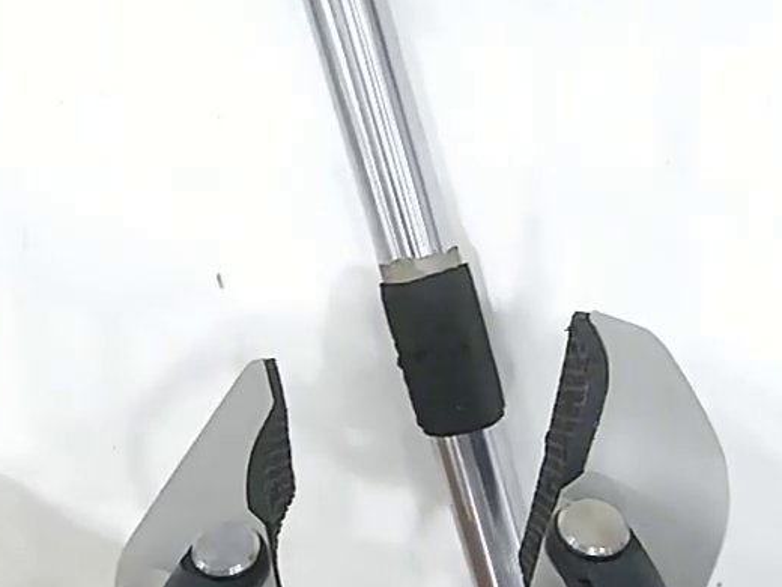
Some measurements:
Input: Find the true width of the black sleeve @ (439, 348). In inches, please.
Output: 0.7 in
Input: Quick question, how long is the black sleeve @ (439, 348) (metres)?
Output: 0.036 m
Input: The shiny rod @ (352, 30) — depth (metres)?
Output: 0.132 m
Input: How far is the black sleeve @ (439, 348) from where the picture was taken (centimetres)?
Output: 14.0 cm
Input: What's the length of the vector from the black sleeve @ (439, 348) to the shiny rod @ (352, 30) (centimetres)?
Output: 6.1 cm
